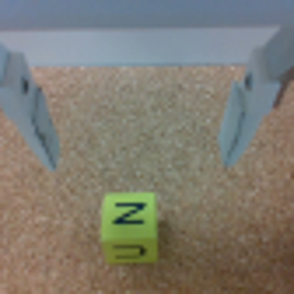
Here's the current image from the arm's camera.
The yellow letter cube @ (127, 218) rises 3.4 centimetres from the table.
